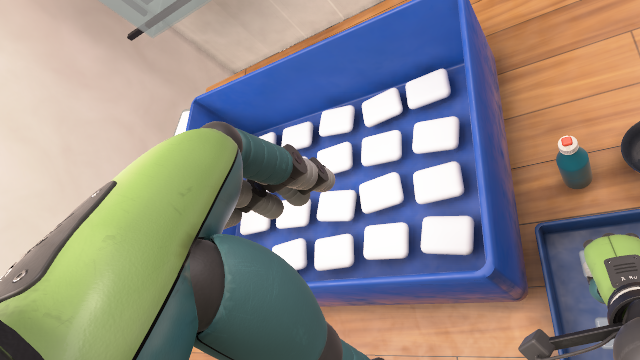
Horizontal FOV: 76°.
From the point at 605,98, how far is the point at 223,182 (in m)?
0.993

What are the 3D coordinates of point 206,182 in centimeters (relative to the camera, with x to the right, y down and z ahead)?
(-3.0, 0.1, 11.0)

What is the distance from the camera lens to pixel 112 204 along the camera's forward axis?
0.313 ft

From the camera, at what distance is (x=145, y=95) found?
2463 millimetres

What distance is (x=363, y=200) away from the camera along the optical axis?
1.048m

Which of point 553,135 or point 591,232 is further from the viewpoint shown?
point 553,135

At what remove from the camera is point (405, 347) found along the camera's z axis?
3.019 feet

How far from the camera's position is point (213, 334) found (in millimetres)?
95

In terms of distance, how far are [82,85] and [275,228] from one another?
1.558 meters

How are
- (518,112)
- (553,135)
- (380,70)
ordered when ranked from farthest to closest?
1. (380,70)
2. (518,112)
3. (553,135)

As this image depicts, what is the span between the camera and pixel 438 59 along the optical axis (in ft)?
3.521

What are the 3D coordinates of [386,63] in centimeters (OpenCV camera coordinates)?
(17.7, -31.1, 109.8)

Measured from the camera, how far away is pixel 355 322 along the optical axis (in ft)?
3.318

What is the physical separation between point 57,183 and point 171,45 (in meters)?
1.216

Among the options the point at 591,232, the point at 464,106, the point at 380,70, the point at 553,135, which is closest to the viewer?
the point at 591,232

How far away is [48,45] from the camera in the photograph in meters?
2.050

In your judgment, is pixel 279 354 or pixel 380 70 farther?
pixel 380 70

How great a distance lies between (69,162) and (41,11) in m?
0.776

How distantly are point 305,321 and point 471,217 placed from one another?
0.847 m

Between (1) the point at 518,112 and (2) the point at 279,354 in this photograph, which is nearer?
(2) the point at 279,354

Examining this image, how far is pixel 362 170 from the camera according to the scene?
1147mm

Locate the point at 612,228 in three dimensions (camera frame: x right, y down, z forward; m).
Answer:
(0.548, 0.091, 0.771)

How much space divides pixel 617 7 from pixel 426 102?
454 mm
